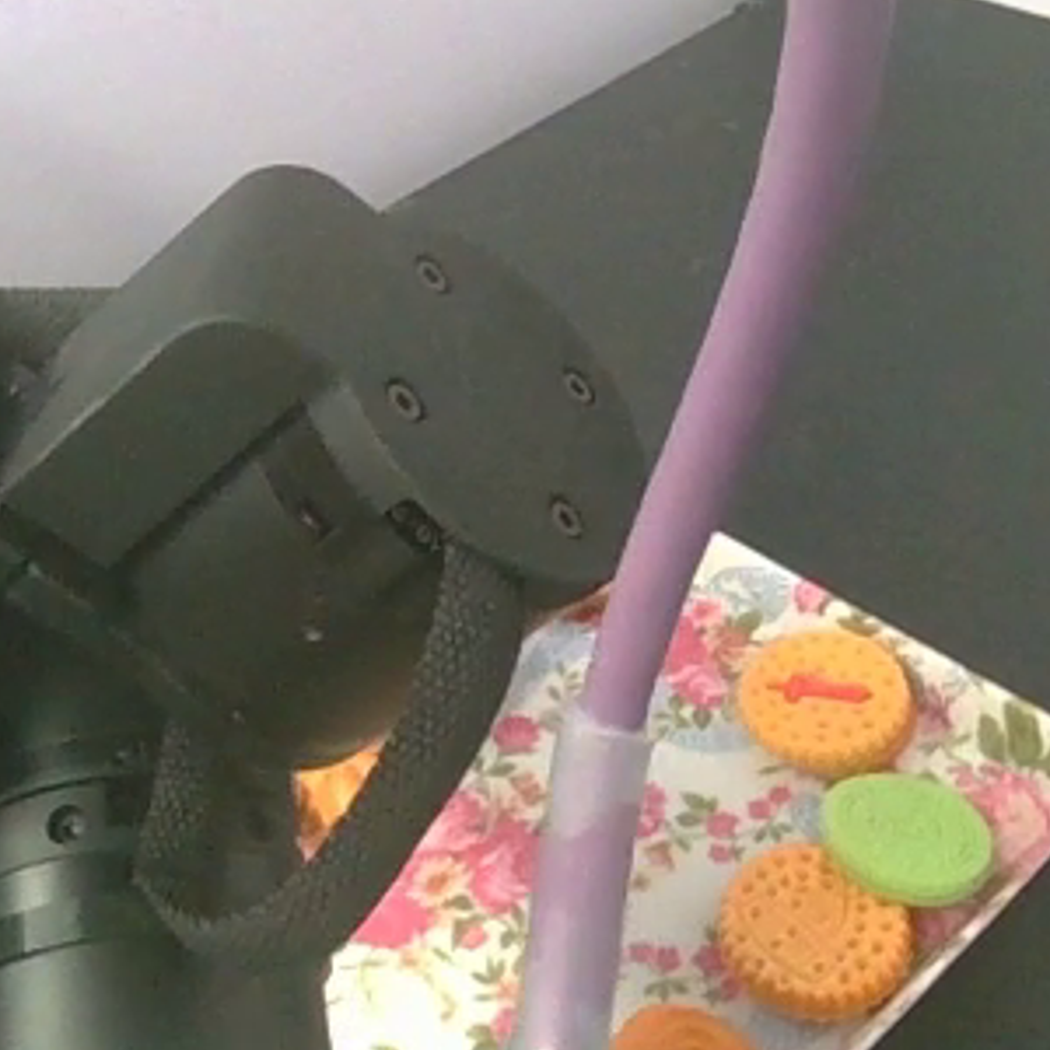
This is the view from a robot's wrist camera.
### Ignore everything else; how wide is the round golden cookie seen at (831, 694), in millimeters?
It's about 49 millimeters across.

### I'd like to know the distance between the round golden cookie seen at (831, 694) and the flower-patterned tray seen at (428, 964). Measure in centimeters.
They're about 13.7 centimeters apart.

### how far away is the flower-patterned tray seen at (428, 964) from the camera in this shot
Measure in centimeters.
42.1 centimeters, roughly.

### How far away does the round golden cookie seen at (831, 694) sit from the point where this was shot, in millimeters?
It's about 433 millimeters away.

